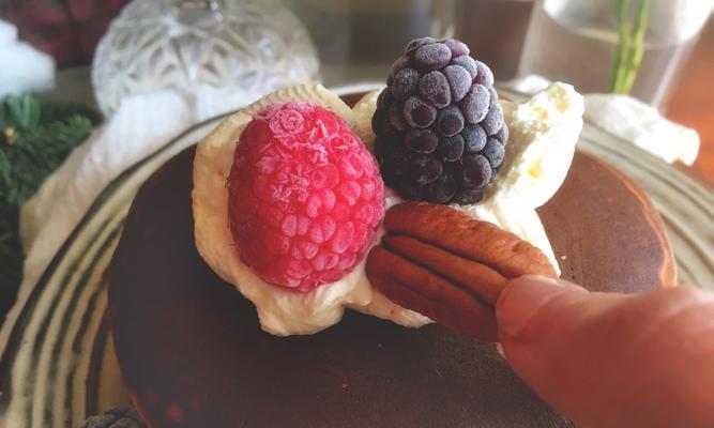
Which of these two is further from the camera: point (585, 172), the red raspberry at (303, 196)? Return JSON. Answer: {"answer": "point (585, 172)"}
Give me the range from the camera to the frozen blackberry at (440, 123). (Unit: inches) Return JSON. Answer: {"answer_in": 6.4}
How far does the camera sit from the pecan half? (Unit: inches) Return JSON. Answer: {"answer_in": 6.4}
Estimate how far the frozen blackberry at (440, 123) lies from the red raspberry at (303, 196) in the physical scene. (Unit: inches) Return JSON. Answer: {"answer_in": 0.8}
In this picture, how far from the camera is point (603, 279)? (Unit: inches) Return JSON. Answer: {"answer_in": 7.3}
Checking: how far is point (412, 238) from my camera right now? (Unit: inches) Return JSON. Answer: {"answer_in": 6.7}
